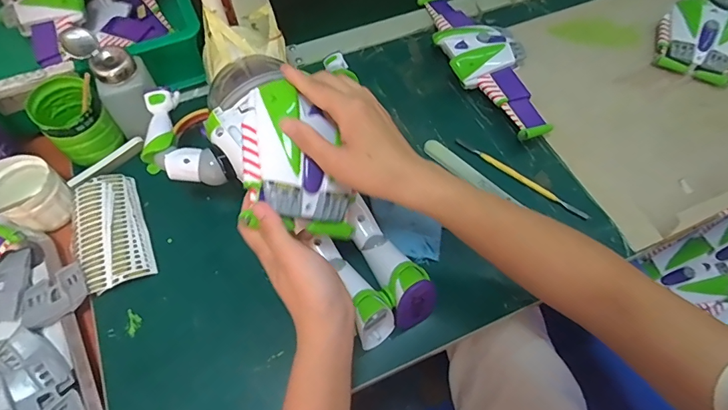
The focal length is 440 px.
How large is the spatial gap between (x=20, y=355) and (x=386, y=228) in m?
0.361

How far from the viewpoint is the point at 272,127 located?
34.6 cm

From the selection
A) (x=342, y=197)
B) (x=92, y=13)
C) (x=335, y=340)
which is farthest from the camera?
(x=92, y=13)

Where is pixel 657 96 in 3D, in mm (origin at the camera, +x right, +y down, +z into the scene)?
(376, -139, 565)

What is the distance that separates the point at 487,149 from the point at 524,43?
166 mm

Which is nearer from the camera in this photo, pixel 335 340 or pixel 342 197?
pixel 335 340

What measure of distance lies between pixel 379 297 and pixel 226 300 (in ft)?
0.512

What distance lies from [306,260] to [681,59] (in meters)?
0.576

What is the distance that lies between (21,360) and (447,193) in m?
0.411

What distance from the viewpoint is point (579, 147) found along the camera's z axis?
1.712 ft

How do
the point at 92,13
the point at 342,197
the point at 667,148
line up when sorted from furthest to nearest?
the point at 92,13 > the point at 667,148 > the point at 342,197

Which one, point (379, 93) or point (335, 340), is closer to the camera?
point (335, 340)

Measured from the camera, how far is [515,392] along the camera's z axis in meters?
0.521

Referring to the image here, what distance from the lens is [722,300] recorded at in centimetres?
63.8

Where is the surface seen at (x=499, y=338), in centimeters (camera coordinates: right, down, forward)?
(16.2, 16.1, 53.0)

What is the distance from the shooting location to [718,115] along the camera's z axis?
54.9cm

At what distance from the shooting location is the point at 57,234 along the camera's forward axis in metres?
0.478

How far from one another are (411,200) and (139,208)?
31.2 centimetres

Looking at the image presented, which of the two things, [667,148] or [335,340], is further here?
[667,148]

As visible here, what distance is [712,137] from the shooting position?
53.2cm

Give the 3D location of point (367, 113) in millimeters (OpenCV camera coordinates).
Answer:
(2, -67, 324)

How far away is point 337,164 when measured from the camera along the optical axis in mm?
326

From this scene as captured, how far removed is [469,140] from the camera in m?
0.532
